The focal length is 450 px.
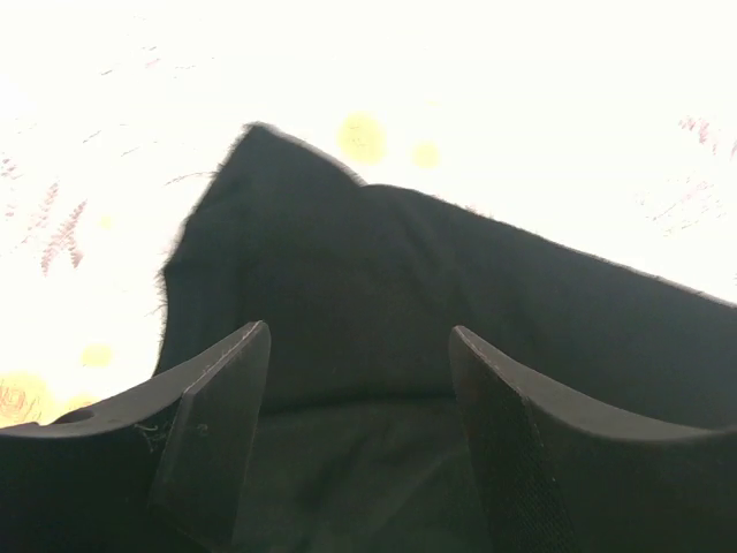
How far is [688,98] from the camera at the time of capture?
30.5 centimetres

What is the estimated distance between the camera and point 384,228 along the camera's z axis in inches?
11.15

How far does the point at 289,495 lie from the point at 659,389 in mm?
262

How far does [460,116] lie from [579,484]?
0.266 metres

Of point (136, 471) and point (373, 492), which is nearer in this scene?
point (136, 471)

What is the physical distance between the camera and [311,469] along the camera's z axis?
0.936 feet

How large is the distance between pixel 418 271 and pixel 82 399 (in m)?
0.220

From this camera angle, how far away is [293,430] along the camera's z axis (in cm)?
28.3

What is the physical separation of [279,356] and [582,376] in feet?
0.666

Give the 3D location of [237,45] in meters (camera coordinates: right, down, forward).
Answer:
(-0.074, -0.143, 0.272)

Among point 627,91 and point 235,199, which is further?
point 627,91

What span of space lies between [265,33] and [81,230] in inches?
6.40

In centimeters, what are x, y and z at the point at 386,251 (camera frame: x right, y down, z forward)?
(1.7, -1.8, 28.5)

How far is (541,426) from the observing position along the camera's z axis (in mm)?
72

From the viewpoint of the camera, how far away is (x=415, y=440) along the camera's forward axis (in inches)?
11.52

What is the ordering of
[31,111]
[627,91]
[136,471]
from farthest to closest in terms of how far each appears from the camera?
[627,91] > [31,111] > [136,471]

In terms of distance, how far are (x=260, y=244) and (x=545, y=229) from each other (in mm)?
185

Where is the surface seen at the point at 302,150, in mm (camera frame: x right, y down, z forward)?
(-35, -80, 277)

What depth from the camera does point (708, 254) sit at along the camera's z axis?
311 mm

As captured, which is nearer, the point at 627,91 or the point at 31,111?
the point at 31,111

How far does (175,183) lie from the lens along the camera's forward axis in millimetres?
271

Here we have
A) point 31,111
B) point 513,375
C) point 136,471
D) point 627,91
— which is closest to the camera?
point 136,471

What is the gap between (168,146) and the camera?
270mm
